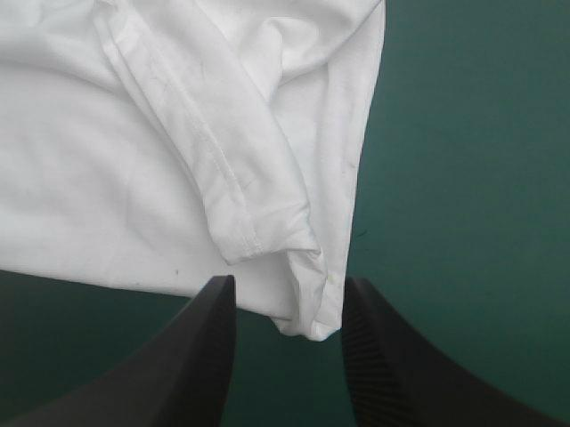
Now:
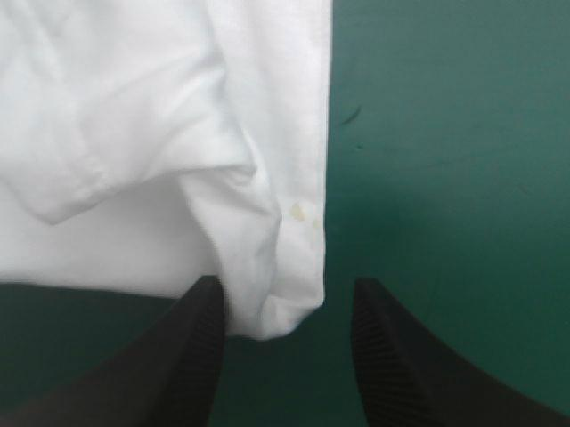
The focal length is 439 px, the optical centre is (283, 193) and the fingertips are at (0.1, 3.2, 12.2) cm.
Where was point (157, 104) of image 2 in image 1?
[285, 222]
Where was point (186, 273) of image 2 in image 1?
[274, 301]
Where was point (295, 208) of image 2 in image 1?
[330, 277]
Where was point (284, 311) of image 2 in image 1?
[320, 329]
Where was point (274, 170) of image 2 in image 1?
[324, 254]
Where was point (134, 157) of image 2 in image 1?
[273, 241]
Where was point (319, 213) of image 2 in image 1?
[343, 279]
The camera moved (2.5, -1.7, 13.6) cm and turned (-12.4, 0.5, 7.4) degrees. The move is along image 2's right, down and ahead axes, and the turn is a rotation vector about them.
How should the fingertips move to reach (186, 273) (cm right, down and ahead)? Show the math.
Match in image 1: (274, 301)
Lens distortion: small
Corrected for the turn = (274, 301) rotated by (12.4, -0.5, -7.4) degrees = (278, 205)
Shift in x = 278 - 186 = 92 px
Pixels from centre = 278 - 283 = -5 px
Depth = (focal length * move right - pixels from centre * move ahead) / shift = (439 * 2.5 - (-5) * 13.6) / 92 = (1097.5 - (-68)) / 92 = 1165.5 / 92 = 12.7 cm
Right of the camera = (x - centre x) * depth / focal length = (186 - 283) * 12.7 / 439 = -2.8 cm
Down from the camera = (y - centre y) * depth / focal length = (273 - 193) * 12.7 / 439 = 2.3 cm
Offset = (right, down, depth) - fingertips = (-2.8, 2.3, 12.7) - (0.1, 3.2, 12.2) = (-2.9, -0.9, 0.5) cm
If I closed now, would that point be between the fingertips? maybe
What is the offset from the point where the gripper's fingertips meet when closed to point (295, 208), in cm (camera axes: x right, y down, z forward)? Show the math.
Match in image 1: (330, 277)
Lens distortion: small
Corrected for the turn = (330, 277) rotated by (12.4, -0.5, -7.4) degrees = (330, 175)
Shift in x = 330 - 295 = 35 px
Pixels from centre = 330 - 283 = 47 px
Depth = (focal length * move right - pixels from centre * move ahead) / shift = (439 * 2.5 - 47 * 13.6) / 35 = (1097.5 - 639.2) / 35 = 458.3 / 35 = 13.1 cm
Right of the camera = (x - centre x) * depth / focal length = (295 - 283) * 13.1 / 439 = 0.4 cm
Down from the camera = (y - centre y) * depth / focal length = (208 - 193) * 13.1 / 439 = 0.4 cm
Offset = (right, down, depth) - fingertips = (0.4, 0.4, 13.1) - (0.1, 3.2, 12.2) = (0.3, -2.8, 0.9) cm
If I closed now, would that point be between the fingertips? no
